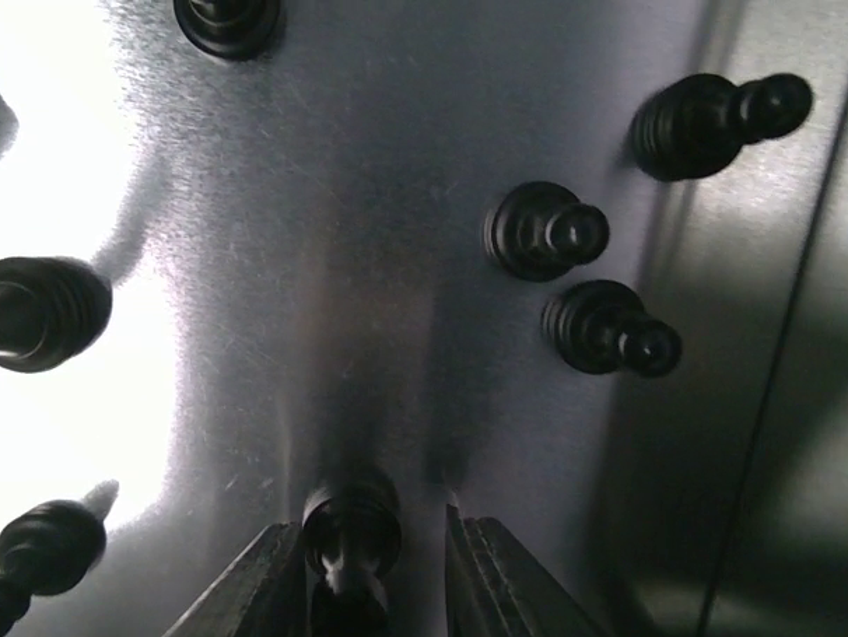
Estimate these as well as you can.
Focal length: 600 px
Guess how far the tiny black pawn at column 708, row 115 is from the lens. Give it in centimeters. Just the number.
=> 8.6
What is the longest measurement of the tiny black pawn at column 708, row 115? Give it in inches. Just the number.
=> 1.0
